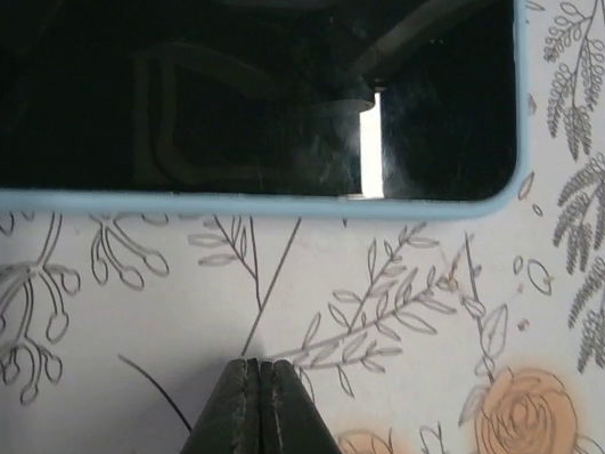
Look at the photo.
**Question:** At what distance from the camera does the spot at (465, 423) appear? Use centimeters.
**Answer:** About 11.3 centimeters.

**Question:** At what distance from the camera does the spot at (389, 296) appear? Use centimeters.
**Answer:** About 10.9 centimeters.

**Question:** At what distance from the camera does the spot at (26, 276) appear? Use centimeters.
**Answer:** About 8.8 centimeters.

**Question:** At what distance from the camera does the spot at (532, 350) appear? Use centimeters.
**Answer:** About 11.9 centimeters.

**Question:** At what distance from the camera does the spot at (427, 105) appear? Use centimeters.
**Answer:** About 10.1 centimeters.

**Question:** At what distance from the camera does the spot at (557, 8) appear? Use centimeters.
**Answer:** About 12.7 centimeters.

